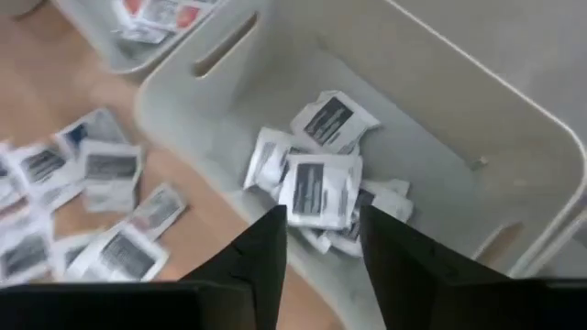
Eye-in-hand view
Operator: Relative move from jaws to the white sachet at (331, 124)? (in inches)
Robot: right by 0.5 inches, then up by 0.3 inches, then forward by 4.8 inches
